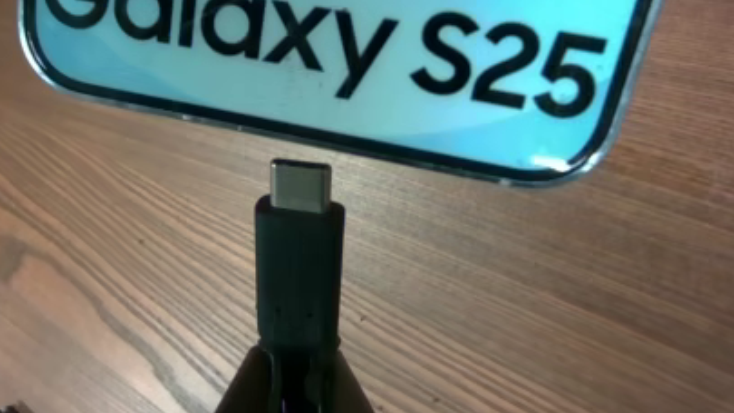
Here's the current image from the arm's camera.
**Question:** Between point x=154, y=162 and point x=477, y=122, which is at greater depth?
**Answer:** Point x=154, y=162

**Question:** So how far away from us is point x=15, y=288 in this picture?
**Answer:** 51.4 centimetres

**Question:** Find the depth of point x=386, y=9.
**Answer:** 6.3 centimetres

**Question:** Is the distance from the camera to point x=38, y=357 smaller than the distance from the camera to point x=718, y=346? Write 1 for yes and 0 for no.
**Answer:** 0

**Question:** i need the depth for point x=408, y=240
**Answer:** 37.5 centimetres

